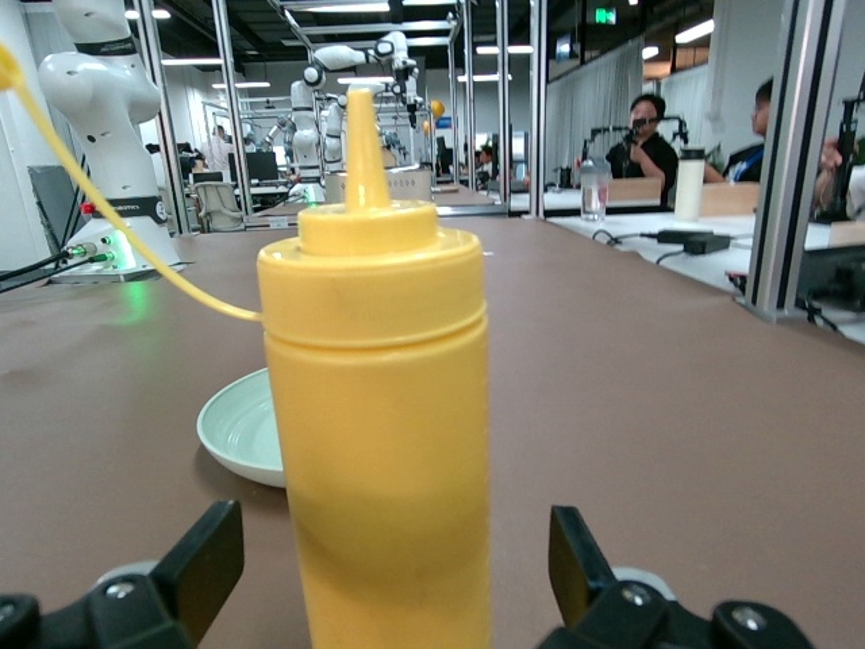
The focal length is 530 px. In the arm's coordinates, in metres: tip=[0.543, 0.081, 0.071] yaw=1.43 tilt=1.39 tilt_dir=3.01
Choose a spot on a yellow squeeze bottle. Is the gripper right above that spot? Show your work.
Yellow squeeze bottle: at (376, 446)
Spot straight below the gripper: (401, 517)
Gap right in the picture ≈ -0.001 m
Gap up in the picture ≈ -0.025 m (as if seen from straight overhead; perspective puts the point's pixel above the landing spot)
Picture right, in the arm's axes = (cos(yaw), sin(yaw)) = (cos(1.43), sin(1.43)) = (0.140, 0.990)
Picture up, in the arm's axes = (-sin(yaw), cos(yaw)) = (-0.990, 0.140)
Move = gap right · picture right + gap up · picture up = -0.001 · (0.140, 0.990) + (-0.025) · (-0.990, 0.140) = (0.025, -0.004) m
Goal = tip + move = (0.543, 0.081) + (0.025, -0.004) = (0.568, 0.077) m
Length of the move = √(0.025² + (-0.004)²) = 0.025 m
Lined up (within 0.02 m)? 0.025 ≥ 0.02, so no
